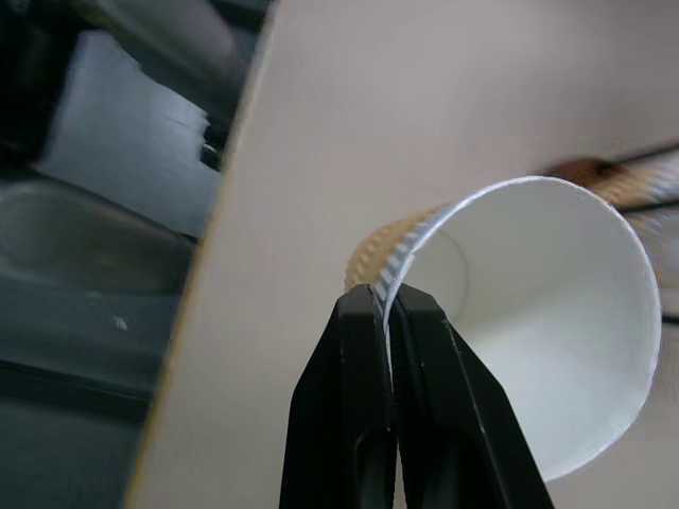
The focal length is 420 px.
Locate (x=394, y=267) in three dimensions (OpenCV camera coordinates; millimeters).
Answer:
(12, 3, 85)

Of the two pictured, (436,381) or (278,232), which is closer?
(436,381)

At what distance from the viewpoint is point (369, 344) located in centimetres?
6.8

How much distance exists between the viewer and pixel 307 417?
62mm

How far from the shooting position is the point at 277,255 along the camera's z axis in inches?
9.50

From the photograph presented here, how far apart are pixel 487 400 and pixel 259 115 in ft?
0.704

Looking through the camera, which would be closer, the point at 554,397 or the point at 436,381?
the point at 436,381

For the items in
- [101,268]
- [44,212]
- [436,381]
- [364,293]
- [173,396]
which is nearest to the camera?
[436,381]

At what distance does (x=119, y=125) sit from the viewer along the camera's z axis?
0.879 meters

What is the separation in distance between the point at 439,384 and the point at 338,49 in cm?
23.4

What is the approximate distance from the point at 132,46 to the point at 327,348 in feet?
1.480

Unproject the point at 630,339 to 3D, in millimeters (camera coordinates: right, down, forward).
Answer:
(70, 20, 98)

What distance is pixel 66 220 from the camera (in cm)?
36.7

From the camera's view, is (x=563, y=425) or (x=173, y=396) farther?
(x=173, y=396)

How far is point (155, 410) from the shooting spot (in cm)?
23.1

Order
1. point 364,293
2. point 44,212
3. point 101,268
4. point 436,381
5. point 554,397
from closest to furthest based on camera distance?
point 436,381 < point 364,293 < point 554,397 < point 44,212 < point 101,268

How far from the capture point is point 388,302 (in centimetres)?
8.1

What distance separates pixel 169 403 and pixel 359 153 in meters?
0.179

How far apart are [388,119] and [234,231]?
11.3 centimetres

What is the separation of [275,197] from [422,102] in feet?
0.354

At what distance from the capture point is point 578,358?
0.359 feet

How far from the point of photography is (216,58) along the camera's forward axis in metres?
0.458

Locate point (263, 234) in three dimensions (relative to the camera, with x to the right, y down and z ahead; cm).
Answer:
(-4.1, -1.2, 24.0)
